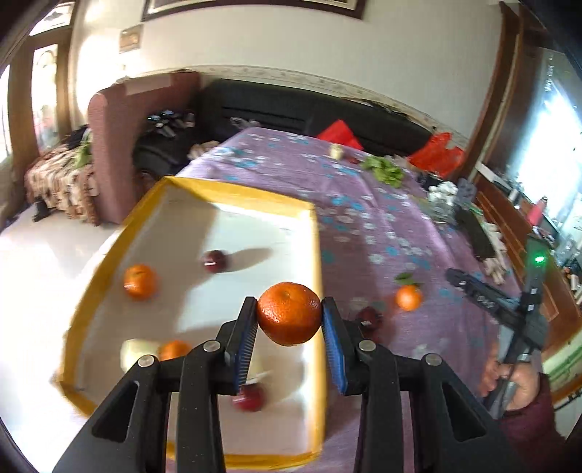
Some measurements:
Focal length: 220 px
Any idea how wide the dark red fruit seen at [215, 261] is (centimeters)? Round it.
3 centimeters
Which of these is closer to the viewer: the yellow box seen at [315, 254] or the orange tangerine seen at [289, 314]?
the orange tangerine
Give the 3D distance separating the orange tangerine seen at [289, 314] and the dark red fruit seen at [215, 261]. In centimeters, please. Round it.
15 centimeters
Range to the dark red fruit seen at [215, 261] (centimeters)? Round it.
23 centimeters
